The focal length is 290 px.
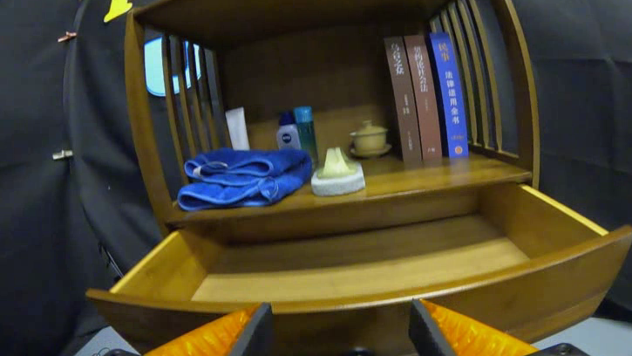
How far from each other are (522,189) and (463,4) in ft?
1.312

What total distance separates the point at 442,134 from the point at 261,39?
0.483m

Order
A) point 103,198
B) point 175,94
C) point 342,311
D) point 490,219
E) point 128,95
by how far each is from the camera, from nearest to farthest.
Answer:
1. point 342,311
2. point 128,95
3. point 490,219
4. point 175,94
5. point 103,198

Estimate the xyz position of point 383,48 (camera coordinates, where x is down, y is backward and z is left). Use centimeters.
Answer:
(-27.9, -47.1, -11.8)

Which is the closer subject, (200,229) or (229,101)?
(200,229)

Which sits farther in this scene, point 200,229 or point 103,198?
point 103,198

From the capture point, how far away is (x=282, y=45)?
0.615m

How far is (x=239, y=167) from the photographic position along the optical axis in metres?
0.421

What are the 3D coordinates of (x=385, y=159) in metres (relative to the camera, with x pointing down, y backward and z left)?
(-0.043, -0.547, -0.136)

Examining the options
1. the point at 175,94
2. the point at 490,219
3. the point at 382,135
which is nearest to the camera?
the point at 490,219

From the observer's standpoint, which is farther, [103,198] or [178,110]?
[103,198]

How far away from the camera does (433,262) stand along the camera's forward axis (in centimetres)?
34.4

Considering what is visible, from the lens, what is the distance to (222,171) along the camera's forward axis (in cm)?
41.9

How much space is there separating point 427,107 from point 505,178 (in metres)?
0.222

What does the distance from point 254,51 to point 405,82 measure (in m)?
0.385

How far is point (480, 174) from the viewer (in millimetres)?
343

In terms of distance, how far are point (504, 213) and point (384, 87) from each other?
414 millimetres

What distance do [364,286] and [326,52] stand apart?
22.37 inches

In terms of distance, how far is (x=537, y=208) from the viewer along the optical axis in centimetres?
27.1

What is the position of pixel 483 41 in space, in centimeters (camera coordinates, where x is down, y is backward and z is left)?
(-26.9, -36.4, -27.0)

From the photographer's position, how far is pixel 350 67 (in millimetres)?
613

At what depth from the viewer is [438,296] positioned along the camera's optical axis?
0.148 metres

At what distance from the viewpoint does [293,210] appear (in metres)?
0.346
